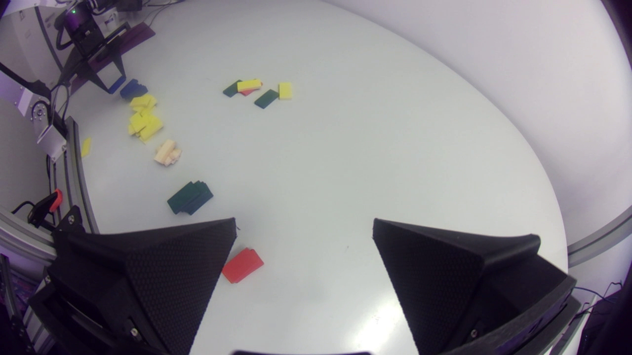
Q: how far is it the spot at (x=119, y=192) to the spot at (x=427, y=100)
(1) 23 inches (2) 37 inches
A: 1
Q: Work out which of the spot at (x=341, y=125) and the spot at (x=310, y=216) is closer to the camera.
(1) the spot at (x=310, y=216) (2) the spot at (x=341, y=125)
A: 1
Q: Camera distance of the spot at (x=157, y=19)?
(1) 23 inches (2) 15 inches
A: 1
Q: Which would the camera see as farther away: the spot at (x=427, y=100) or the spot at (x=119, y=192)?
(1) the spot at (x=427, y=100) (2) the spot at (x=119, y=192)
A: 1
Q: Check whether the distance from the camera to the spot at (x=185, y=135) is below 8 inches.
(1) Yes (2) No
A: 2
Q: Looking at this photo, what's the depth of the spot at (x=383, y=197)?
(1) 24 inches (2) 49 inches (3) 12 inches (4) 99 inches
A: 3
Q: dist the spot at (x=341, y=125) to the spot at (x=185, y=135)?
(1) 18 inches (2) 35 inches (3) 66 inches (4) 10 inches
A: 4
